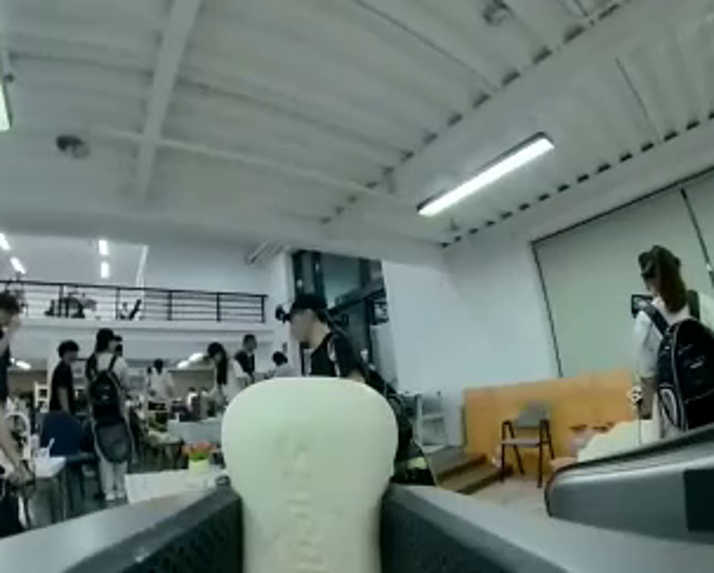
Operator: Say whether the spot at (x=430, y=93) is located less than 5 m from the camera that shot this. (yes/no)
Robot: Yes
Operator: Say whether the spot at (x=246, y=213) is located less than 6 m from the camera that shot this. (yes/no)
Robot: Yes
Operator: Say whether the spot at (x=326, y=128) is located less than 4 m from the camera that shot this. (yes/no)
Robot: Yes
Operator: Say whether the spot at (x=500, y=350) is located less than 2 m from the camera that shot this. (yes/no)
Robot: No
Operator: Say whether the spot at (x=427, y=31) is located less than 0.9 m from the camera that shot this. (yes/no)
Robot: No
